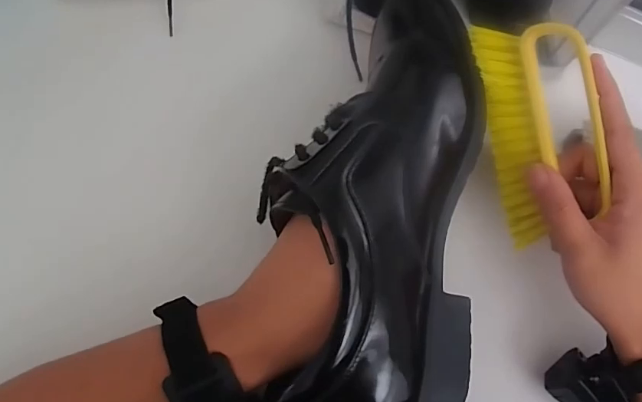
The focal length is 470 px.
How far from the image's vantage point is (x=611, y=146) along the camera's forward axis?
0.232 m

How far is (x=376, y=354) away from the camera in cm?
23.1

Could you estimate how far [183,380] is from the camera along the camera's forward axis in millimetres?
204

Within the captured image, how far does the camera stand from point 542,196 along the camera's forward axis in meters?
0.252

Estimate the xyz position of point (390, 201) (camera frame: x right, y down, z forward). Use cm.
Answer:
(3.3, 0.0, 22.3)

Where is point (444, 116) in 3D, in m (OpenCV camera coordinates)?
(0.068, -0.047, 0.251)

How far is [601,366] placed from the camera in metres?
0.255

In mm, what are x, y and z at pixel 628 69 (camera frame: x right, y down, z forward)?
(334, -147, 422)

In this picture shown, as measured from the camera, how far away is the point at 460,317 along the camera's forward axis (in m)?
0.238

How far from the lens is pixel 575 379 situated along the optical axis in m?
0.258

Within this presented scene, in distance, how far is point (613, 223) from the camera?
230 mm

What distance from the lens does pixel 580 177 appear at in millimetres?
275
